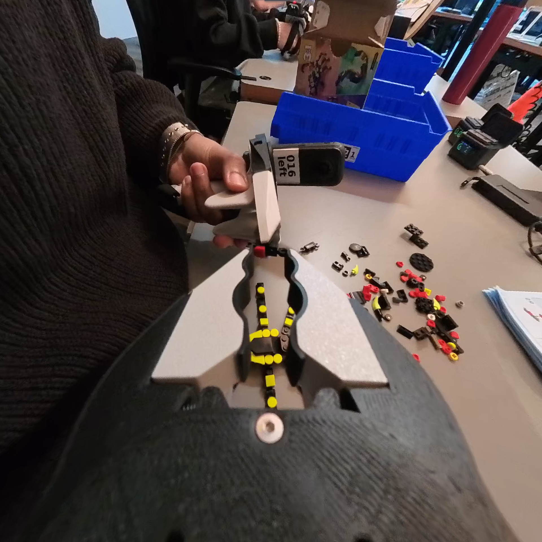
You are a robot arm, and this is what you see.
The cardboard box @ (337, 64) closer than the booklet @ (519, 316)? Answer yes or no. no
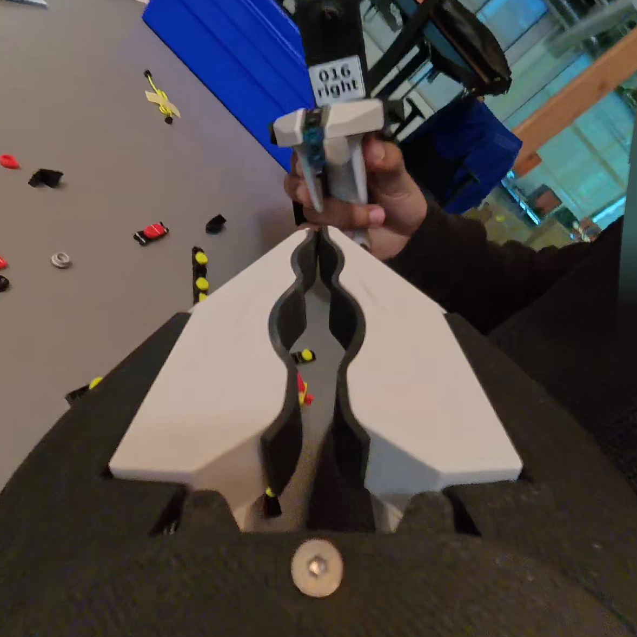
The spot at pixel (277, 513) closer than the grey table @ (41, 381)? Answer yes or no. no
